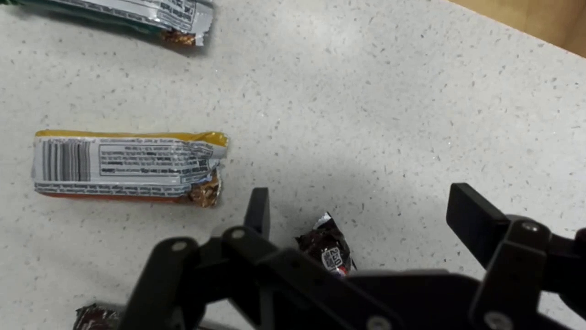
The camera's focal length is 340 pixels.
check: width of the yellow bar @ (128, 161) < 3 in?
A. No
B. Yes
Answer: B
